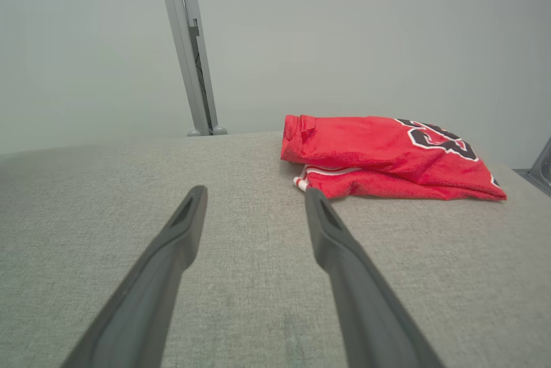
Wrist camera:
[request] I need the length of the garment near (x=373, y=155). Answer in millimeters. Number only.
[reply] 210
